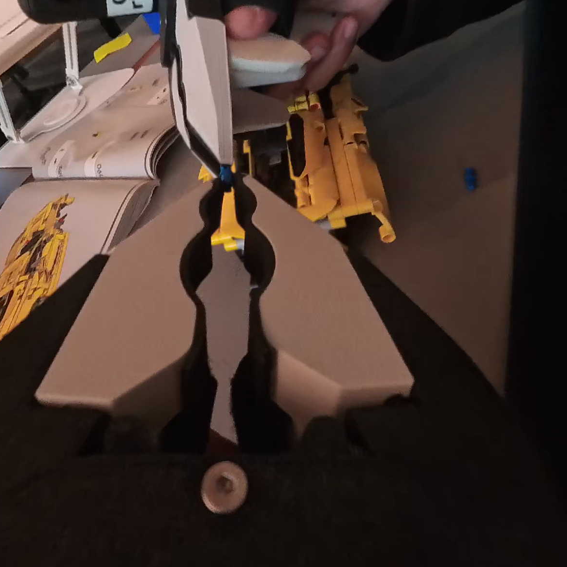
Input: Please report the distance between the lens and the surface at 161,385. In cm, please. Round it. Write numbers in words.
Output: Seven centimetres.
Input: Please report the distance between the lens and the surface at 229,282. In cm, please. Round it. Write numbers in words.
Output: Twenty-seven centimetres.
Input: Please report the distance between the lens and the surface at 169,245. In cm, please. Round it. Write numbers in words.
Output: Nine centimetres.
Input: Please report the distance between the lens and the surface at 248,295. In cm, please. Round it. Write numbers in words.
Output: Twenty-six centimetres.
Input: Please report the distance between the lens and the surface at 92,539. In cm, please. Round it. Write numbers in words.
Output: Five centimetres.
